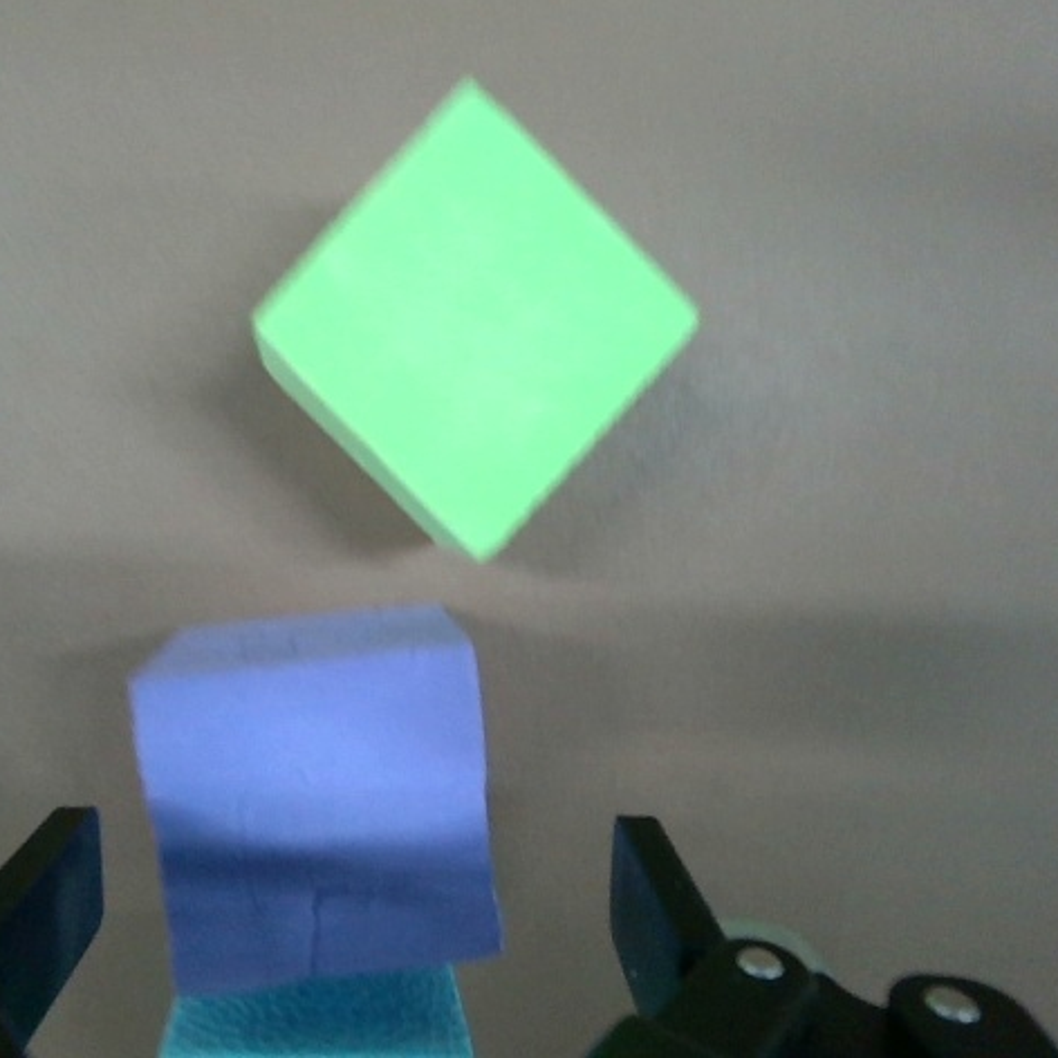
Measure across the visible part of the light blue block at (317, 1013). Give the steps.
Real size ≈ 4.9 cm
Opposite edges: (171, 1013), (465, 1013)
Size in the image = 465 - 171 = 294 px
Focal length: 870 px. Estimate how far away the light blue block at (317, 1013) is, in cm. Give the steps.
Distance = focal length · real size / size in the image = 870 · 4.9 / 294 = 14.5 cm
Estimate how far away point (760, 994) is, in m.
0.099
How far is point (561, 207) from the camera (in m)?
0.153
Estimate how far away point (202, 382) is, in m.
0.207
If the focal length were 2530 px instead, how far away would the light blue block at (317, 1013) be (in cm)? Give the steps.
Distance = focal length · real size / size in the image = 2530 · 4.9 / 294 = 42.2 cm
